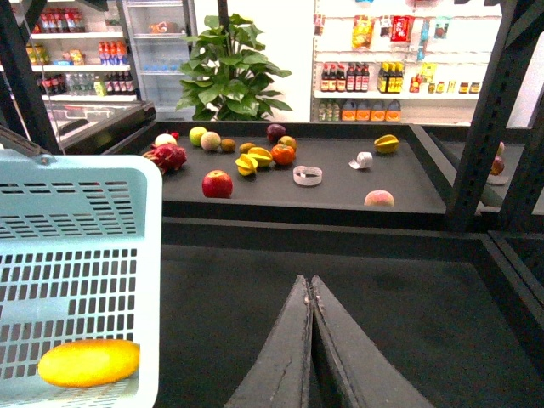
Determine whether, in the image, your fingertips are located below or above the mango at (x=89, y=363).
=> above
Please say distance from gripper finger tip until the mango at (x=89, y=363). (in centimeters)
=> 41.1 centimeters
